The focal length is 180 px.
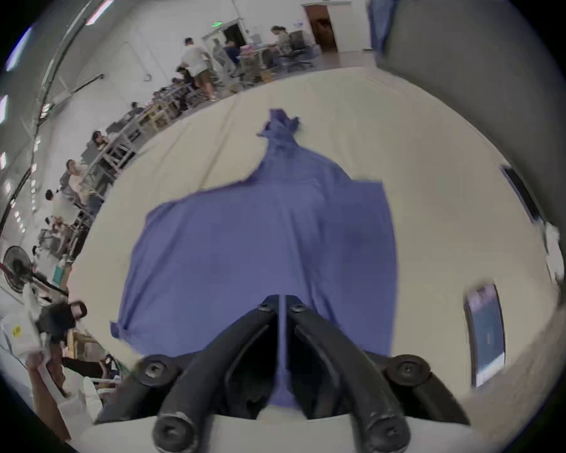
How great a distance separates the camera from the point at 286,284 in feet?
0.820

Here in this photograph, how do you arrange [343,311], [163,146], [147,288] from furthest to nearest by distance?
[163,146]
[147,288]
[343,311]

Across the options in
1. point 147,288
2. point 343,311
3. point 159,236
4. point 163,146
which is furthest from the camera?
point 163,146

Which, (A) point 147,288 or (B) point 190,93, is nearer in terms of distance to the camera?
(A) point 147,288

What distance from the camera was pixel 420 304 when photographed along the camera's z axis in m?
0.177

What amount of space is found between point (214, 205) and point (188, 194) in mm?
127

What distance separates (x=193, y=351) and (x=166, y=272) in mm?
177

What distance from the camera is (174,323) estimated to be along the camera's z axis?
0.259m

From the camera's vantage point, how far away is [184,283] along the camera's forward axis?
0.979 ft

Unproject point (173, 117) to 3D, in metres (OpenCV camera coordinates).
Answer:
(-3.114, -3.082, 3.862)

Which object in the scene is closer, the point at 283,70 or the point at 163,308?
the point at 163,308

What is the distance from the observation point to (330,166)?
349 mm

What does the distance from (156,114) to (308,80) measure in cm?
522.0

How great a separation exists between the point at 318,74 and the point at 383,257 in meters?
1.119

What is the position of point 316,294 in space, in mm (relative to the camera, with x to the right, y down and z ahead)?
(46, 92, 232)

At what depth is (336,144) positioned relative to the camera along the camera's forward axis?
1.256 feet

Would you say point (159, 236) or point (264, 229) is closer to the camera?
point (264, 229)

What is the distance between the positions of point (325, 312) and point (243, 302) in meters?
0.121

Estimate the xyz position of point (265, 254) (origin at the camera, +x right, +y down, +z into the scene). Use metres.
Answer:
(-0.029, 0.046, 0.290)

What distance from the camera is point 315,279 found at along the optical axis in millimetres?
243

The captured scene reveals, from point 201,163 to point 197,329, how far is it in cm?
48.3

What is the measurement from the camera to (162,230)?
15.90 inches

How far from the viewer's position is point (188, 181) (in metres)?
0.488
